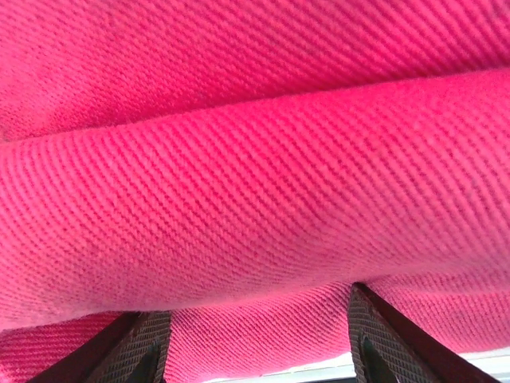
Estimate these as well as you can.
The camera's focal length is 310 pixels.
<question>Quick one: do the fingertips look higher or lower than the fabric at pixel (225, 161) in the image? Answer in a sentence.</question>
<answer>In the image, the fingertips appear lower than the fabric at pixel (225, 161).</answer>
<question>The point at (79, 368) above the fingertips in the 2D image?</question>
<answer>No.</answer>
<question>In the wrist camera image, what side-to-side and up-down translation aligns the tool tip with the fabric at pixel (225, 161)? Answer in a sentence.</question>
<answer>0.006 m to the left and 0.053 m up should do it.</answer>
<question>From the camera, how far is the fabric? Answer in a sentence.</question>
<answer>I'd say 0.056 m.</answer>
